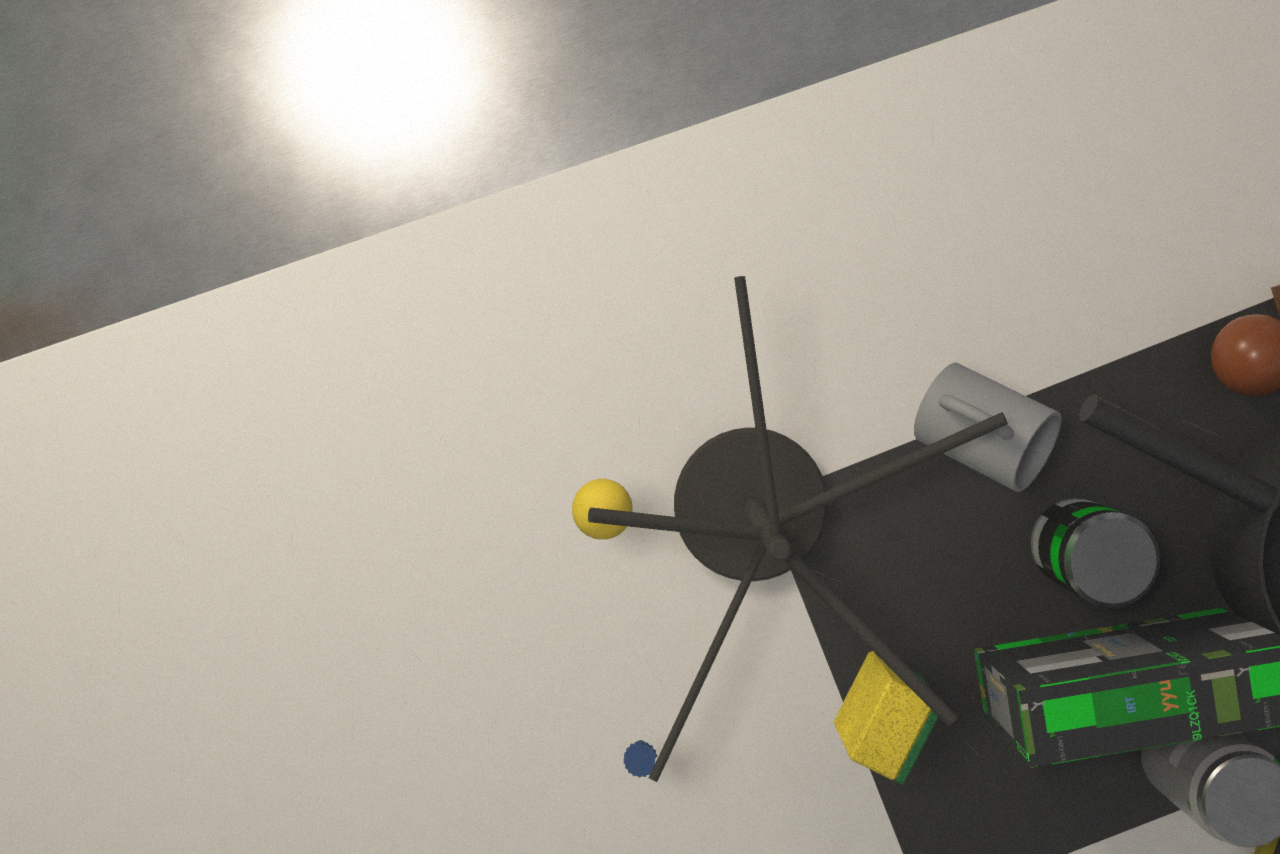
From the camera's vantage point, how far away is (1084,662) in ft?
3.900

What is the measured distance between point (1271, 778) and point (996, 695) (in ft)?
0.689

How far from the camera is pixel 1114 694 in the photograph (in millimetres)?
1143

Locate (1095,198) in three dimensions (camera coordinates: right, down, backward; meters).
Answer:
(0.378, -0.190, -1.271)

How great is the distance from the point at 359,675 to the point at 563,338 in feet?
1.093

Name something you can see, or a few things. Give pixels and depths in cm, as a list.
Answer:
- jar (1221, 786): 115.9 cm
- sponge (883, 721): 102.8 cm

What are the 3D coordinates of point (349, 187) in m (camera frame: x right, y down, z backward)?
(-0.413, -0.340, -2.177)

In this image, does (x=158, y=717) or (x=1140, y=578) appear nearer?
(x=1140, y=578)

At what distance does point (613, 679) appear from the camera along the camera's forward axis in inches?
51.01

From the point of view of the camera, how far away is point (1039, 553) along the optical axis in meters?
1.257

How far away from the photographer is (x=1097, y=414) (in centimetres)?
113.6

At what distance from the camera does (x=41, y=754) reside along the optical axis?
1300 mm

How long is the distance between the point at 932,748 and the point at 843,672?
100 mm

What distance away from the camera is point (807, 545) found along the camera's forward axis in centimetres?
127.4

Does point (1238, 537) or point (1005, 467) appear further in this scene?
point (1238, 537)

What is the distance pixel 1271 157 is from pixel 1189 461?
0.969 ft

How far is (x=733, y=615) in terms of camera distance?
42.46 inches

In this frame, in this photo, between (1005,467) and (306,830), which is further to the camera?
(306,830)
